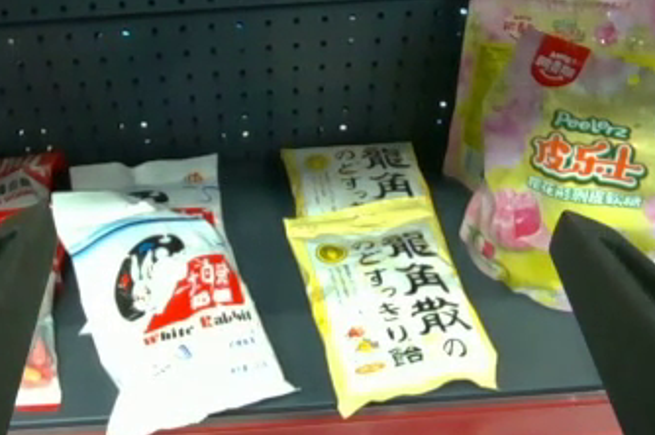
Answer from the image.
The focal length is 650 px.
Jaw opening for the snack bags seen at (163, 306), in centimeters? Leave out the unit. 11.4
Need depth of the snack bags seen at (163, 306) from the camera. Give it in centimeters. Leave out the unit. 46.1
